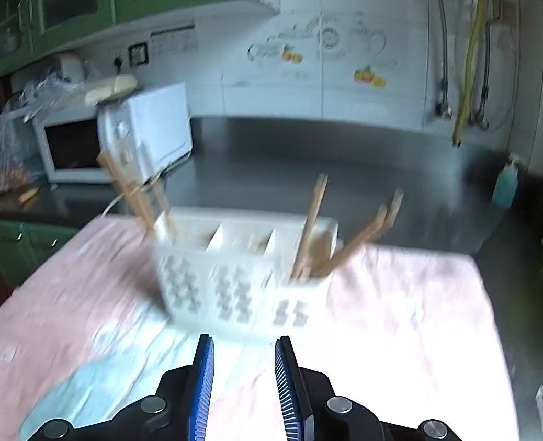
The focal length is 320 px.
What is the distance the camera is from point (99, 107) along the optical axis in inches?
28.96

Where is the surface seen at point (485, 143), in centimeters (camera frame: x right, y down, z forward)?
(71.0, -27.8, 88.0)

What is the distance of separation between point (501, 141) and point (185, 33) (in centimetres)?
110.5

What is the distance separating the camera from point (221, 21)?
0.91 metres

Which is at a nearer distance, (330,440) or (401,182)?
(330,440)

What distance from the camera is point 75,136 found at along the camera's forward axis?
816 millimetres

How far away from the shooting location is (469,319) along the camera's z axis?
1.299ft

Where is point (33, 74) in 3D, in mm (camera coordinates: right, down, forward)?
(-906, -627, 922)

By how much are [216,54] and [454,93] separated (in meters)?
0.77

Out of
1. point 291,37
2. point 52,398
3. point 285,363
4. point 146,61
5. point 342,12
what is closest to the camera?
point 285,363

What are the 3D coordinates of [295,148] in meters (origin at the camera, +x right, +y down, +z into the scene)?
(0.083, -0.240, 1.058)

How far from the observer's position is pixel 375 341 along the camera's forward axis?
0.37 meters

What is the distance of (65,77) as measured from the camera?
91.9cm

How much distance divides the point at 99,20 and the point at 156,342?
83.4 cm

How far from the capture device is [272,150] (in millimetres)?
1077

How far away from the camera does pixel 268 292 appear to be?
320 mm

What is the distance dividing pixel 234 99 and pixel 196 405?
1078mm

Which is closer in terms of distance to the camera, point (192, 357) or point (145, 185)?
point (192, 357)

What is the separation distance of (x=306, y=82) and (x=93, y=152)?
68.4 cm

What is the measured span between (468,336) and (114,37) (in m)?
1.35

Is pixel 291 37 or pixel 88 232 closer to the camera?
pixel 88 232

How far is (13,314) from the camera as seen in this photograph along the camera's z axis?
390 mm

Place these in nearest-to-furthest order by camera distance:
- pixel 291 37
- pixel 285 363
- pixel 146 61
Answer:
pixel 285 363
pixel 291 37
pixel 146 61
